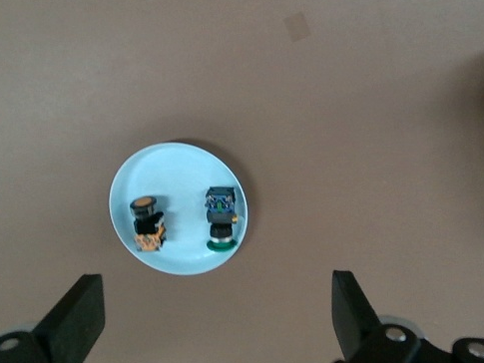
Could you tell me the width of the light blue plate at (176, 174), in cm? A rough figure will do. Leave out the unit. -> 18
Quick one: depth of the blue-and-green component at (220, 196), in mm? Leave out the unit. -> 485
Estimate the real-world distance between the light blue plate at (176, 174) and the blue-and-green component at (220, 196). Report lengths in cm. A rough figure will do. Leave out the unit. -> 7
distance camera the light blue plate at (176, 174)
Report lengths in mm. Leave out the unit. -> 510
